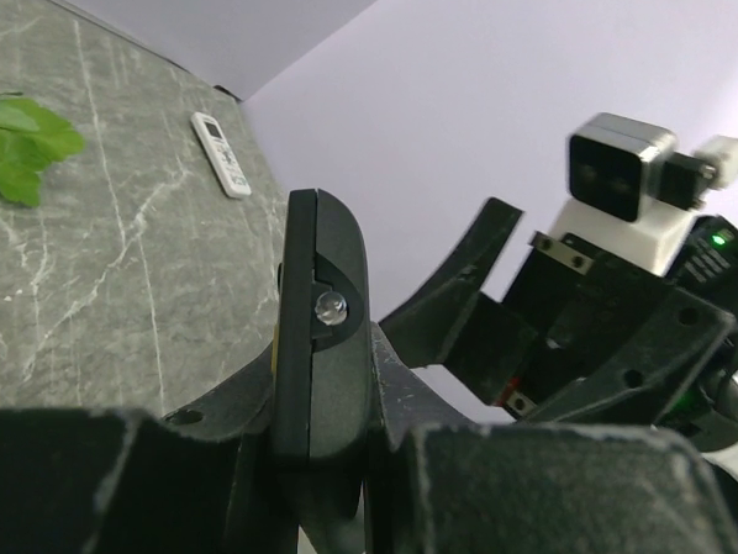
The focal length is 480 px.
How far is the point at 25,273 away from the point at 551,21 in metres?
0.77

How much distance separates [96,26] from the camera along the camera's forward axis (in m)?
0.59

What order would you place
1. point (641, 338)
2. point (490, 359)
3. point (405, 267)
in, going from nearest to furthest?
point (641, 338) < point (490, 359) < point (405, 267)

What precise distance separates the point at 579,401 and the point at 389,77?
2.444 ft

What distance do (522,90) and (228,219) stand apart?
0.49 meters

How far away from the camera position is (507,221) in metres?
0.26

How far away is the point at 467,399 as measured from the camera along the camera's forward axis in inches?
31.90

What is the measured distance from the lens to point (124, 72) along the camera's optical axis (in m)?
0.59

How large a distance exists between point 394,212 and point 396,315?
0.61 metres

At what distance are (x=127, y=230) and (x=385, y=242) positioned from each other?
457mm

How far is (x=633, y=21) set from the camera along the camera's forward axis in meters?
0.71

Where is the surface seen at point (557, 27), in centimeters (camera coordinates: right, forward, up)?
(28.9, 74.0, 38.3)

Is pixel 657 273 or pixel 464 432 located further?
pixel 657 273

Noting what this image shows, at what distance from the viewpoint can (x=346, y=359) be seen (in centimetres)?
6.5

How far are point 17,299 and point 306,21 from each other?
653mm

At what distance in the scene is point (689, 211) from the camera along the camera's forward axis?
22.3cm

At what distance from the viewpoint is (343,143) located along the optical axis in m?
0.85

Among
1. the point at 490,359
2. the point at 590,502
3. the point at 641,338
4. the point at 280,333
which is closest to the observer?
the point at 590,502

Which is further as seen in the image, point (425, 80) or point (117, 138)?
point (425, 80)

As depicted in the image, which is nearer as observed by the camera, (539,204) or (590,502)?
(590,502)

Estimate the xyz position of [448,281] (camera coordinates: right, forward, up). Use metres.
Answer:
(0.040, 0.245, -0.002)

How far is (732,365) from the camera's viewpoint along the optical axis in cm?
29.0

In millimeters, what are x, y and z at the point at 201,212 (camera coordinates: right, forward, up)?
(-209, 596, 80)
